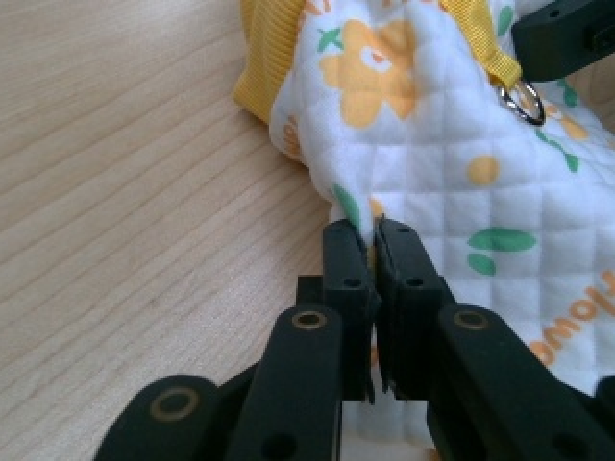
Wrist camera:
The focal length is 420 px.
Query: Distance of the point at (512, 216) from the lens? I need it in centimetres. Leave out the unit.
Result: 9.7
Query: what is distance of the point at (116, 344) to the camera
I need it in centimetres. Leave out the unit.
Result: 11.4
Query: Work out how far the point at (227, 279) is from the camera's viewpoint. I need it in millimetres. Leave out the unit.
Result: 127
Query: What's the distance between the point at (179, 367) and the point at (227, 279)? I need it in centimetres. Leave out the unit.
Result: 2.8
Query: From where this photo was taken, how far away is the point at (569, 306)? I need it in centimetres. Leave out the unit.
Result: 9.6
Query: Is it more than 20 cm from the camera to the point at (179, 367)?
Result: No.
